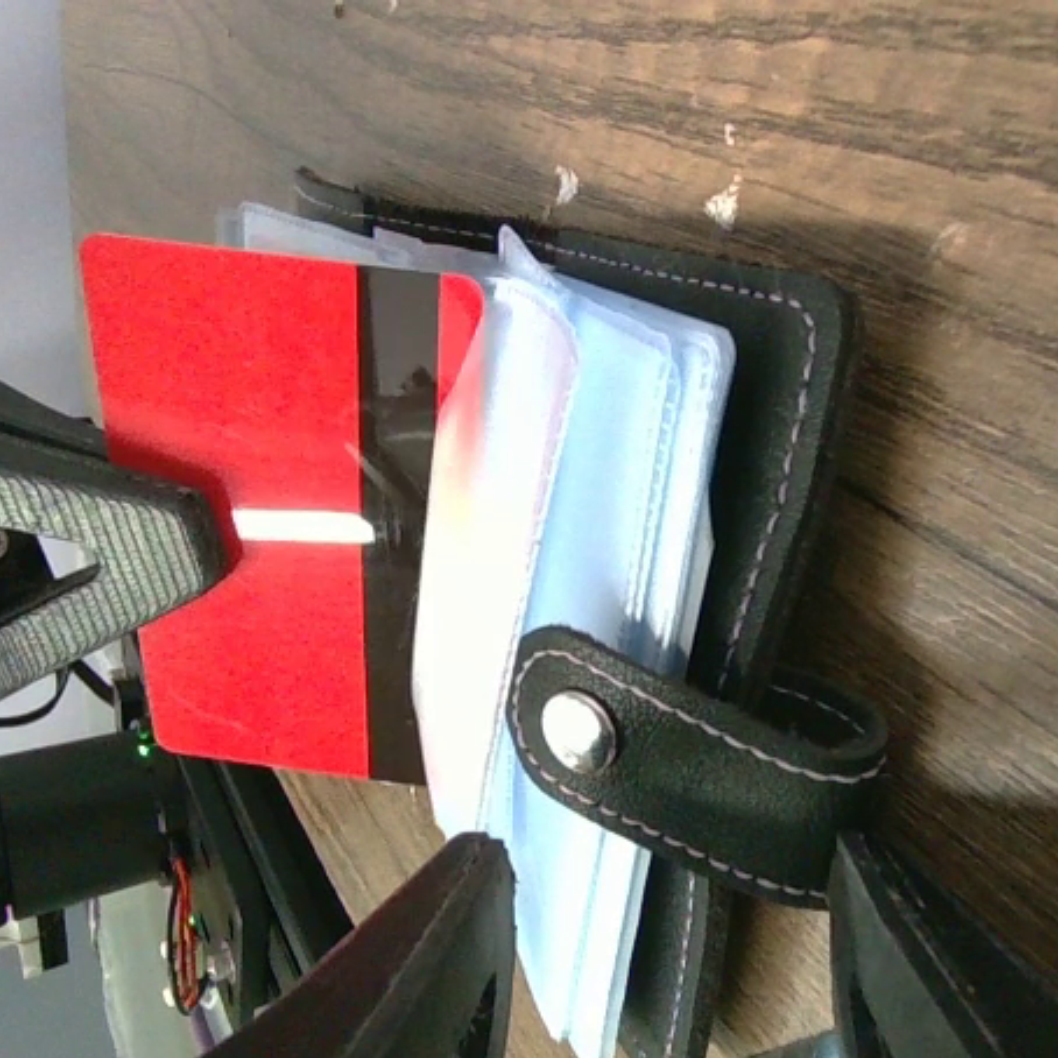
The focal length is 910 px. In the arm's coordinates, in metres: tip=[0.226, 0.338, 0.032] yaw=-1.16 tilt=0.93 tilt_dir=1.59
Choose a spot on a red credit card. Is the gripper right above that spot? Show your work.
Red credit card: at (271, 383)
Going straight down, the gripper lands at: (672, 887)
Offset right in the image ≈ -0.065 m
Offset up in the image ≈ 0.054 m
Image right, in the arm's axes = (cos(yaw), sin(yaw)) = (cos(-1.16), sin(-1.16)) = (0.399, -0.917)
Image up, in the arm's axes = (-sin(yaw), cos(yaw)) = (0.917, 0.399)
Move = offset right · image right + offset up · image up = -0.065 · (0.399, -0.917) + 0.054 · (0.917, 0.399) = (0.024, 0.081) m
Target = tip + move = (0.226, 0.338) + (0.024, 0.081) = (0.250, 0.419) m
Distance to move = √(0.024² + 0.081²) = 0.084 m
Lined up (within 0.02 m)? 0.084 ≥ 0.02, so no
